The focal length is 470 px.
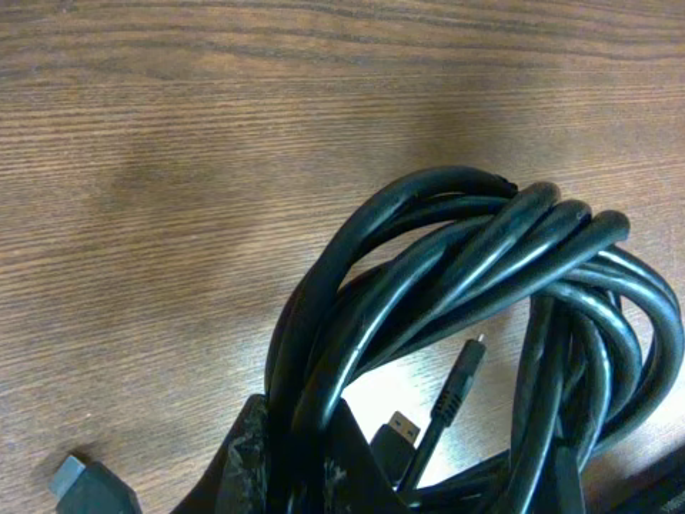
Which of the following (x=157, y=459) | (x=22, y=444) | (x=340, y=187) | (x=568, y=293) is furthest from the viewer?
(x=340, y=187)

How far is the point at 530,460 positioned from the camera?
12.3 cm

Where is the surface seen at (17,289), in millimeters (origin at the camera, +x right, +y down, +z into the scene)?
(-121, 12, 163)

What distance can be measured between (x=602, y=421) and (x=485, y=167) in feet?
0.547

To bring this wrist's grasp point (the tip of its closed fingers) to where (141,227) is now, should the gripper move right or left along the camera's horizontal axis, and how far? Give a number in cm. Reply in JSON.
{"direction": "left", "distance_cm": 7.3}

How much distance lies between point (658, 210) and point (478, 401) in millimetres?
205

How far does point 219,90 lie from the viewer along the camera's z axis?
193 millimetres

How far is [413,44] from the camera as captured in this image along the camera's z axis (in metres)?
0.238

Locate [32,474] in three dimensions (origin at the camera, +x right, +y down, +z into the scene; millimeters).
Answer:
(-122, 85, 171)

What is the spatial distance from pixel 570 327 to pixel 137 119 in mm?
167

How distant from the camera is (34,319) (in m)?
0.167

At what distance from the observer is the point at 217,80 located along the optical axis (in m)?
0.192

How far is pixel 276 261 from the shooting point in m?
0.213

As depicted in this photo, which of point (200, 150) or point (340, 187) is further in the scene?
point (340, 187)

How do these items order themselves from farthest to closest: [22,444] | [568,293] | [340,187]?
[340,187] → [22,444] → [568,293]

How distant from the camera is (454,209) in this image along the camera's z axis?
10.4 cm

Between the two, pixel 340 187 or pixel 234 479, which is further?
pixel 340 187

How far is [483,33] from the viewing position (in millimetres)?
260

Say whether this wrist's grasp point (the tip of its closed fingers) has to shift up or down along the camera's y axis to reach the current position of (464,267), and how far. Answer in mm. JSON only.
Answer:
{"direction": "up", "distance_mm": 32}

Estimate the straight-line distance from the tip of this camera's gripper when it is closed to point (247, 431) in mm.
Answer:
22

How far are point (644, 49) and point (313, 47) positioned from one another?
0.252 metres

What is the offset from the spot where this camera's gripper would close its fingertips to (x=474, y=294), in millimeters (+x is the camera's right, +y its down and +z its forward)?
(35, -26, 1)

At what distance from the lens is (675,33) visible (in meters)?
0.344

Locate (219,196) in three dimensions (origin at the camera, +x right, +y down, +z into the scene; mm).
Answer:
(-54, -26, 197)

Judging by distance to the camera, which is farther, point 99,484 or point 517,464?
point 99,484

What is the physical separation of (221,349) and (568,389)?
137 millimetres

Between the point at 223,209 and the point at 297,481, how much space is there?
0.455 ft
